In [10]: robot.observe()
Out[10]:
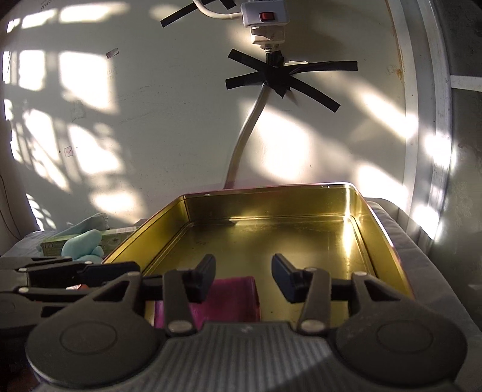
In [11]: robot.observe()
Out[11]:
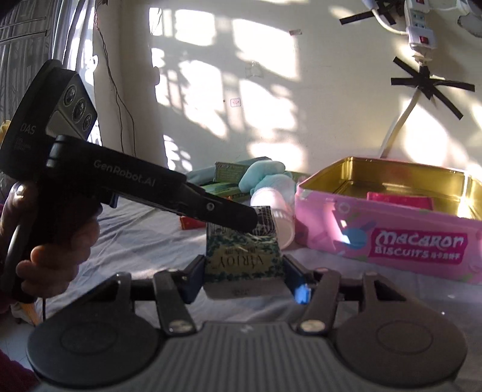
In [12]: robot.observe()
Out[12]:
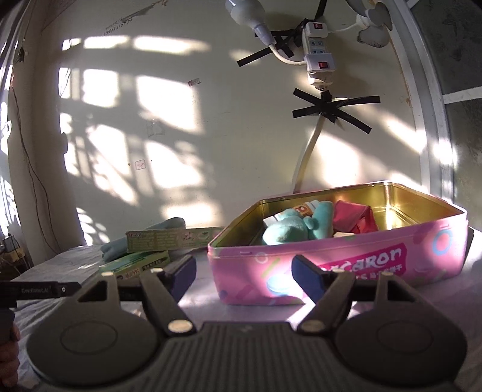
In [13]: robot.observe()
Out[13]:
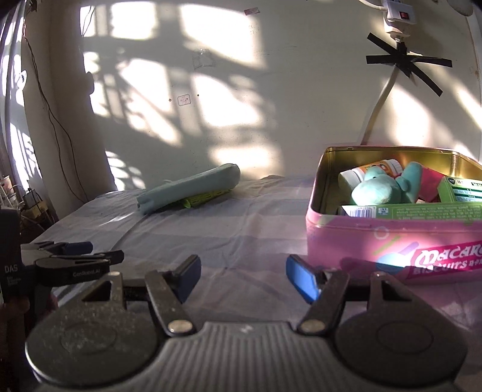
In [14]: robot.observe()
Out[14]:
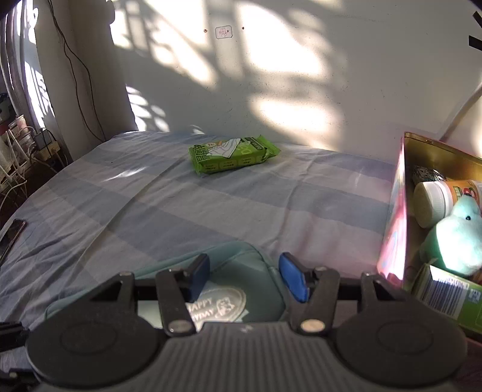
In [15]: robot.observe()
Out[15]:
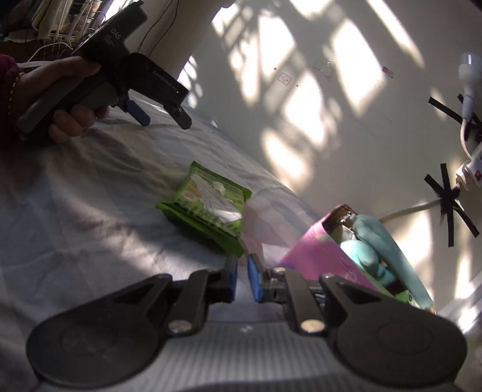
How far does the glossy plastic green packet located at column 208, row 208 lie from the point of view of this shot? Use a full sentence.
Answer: In this image, the depth of the glossy plastic green packet located at column 208, row 208 is roughly 211 millimetres.
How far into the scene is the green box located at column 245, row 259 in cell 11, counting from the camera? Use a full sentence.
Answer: The scene depth at the green box located at column 245, row 259 in cell 11 is 121 millimetres.
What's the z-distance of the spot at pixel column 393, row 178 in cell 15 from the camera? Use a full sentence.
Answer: The camera sees the spot at pixel column 393, row 178 in cell 15 at a depth of 433 millimetres.
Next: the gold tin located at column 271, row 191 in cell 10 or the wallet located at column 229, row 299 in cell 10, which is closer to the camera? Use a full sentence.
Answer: The gold tin located at column 271, row 191 in cell 10 and the wallet located at column 229, row 299 in cell 10 differ in depth, and the closer of them is the wallet.
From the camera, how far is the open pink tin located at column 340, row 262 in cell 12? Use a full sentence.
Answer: Looking through the camera, the open pink tin located at column 340, row 262 in cell 12 is about 193 millimetres away.
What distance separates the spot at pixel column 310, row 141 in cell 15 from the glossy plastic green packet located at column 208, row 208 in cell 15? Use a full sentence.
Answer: The distance from the spot at pixel column 310, row 141 in cell 15 to the glossy plastic green packet located at column 208, row 208 in cell 15 is 384 millimetres.
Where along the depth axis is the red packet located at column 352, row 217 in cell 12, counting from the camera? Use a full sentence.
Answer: In camera coordinates, the red packet located at column 352, row 217 in cell 12 has a depth of 339 millimetres.
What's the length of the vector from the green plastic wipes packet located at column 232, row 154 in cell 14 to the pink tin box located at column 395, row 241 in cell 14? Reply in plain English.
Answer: Straight-line distance, the green plastic wipes packet located at column 232, row 154 in cell 14 to the pink tin box located at column 395, row 241 in cell 14: 253 millimetres.
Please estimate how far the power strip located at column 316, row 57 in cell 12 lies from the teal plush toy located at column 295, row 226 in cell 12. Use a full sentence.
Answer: Measured point to point, the power strip located at column 316, row 57 in cell 12 and the teal plush toy located at column 295, row 226 in cell 12 are 367 millimetres apart.
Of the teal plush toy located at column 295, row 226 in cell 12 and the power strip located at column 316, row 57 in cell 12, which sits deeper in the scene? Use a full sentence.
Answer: Comparing the teal plush toy located at column 295, row 226 in cell 12 with the power strip located at column 316, row 57 in cell 12, the object at greater depth is the power strip.
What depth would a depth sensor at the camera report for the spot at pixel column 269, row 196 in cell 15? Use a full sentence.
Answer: The spot at pixel column 269, row 196 in cell 15 appears at a camera distance of 414 millimetres.
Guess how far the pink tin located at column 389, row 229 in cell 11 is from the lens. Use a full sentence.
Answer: The pink tin located at column 389, row 229 in cell 11 is at a depth of 192 millimetres.
